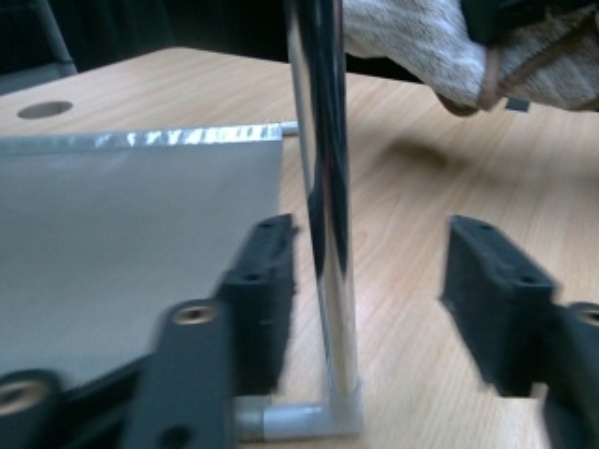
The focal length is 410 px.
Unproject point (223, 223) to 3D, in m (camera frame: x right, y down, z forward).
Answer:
(-0.046, -0.001, 0.257)

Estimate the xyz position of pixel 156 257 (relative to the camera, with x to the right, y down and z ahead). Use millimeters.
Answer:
(-80, 18, 235)

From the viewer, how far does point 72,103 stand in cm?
45.3

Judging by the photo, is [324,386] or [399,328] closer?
[324,386]

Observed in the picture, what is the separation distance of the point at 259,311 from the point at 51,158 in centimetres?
33.7

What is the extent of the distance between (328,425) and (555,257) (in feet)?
0.514

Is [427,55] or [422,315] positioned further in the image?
[427,55]

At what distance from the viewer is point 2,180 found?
1.040 feet

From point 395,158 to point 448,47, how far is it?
10.4 centimetres

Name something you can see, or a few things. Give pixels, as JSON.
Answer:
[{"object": "chrome rack post", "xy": [328, 188]}]

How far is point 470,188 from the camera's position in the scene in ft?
0.900

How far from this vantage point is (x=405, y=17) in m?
0.226

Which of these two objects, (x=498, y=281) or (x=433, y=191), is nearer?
(x=498, y=281)

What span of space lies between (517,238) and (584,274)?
0.039m

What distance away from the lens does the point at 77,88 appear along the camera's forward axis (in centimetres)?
49.1

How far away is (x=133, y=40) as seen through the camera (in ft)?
6.729

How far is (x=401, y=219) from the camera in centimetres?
25.0

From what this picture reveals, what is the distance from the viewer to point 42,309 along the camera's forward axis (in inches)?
8.22
